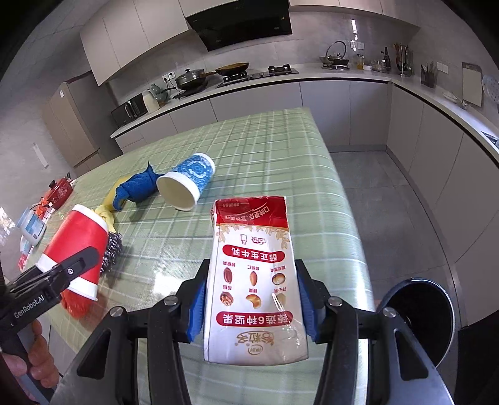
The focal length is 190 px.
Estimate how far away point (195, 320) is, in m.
0.069
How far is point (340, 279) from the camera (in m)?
0.168
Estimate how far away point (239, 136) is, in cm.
42.7
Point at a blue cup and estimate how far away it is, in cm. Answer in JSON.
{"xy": [181, 187], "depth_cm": 26.1}
